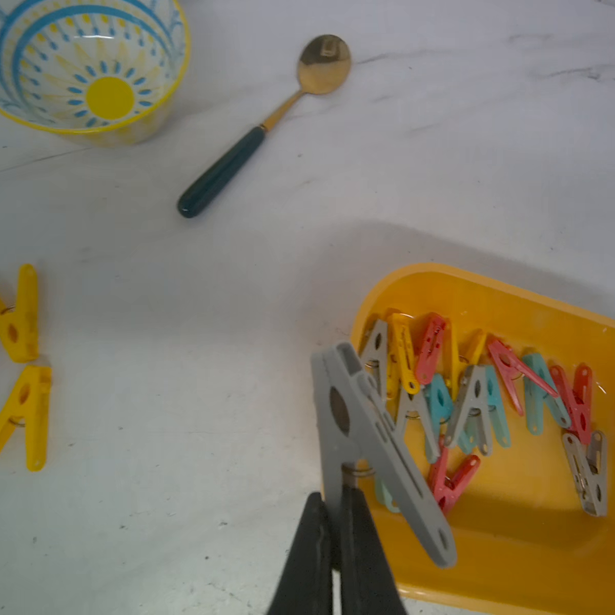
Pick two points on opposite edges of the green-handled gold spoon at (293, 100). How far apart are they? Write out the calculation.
Real size ~ 16.6 cm
Endpoints: (204, 208), (343, 41)
Apparent size = sqrt((343 - 204)**2 + (208 - 41)**2) = 217 px
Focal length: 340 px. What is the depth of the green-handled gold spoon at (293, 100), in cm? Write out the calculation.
Distance = focal length * real size / apparent size = 340 * 16.6 / 217 = 26.0 cm
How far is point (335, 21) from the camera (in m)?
0.29
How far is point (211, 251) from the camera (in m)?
0.24
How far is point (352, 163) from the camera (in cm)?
27.1
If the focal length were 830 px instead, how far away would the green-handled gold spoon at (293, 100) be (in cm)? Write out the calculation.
Distance = focal length * real size / apparent size = 830 * 16.6 / 217 = 63.5 cm
